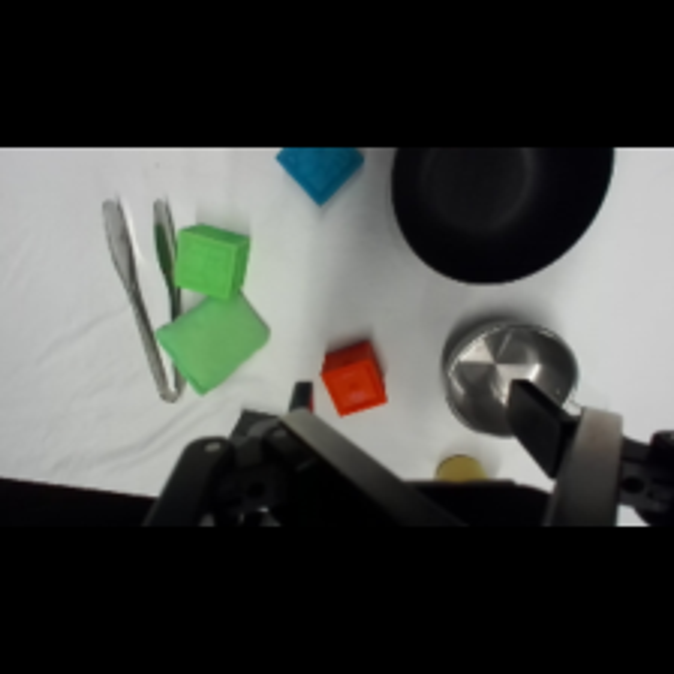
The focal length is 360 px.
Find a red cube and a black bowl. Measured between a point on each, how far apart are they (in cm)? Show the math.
Red cube: at (353, 377), depth ≈ 39.1 cm
Black bowl: at (500, 209), depth ≈ 36.4 cm
Offset in the image plane ≈ 22.6 cm
Depth offset = 39.1 − 36.4 = 2.7 cm
Distance = √(offset in the image plane² + depth offset²) = √(22.6² + 2.7²) = 22.8 cm
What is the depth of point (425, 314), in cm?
41.3
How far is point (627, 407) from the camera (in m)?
0.440
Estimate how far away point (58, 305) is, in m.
0.431
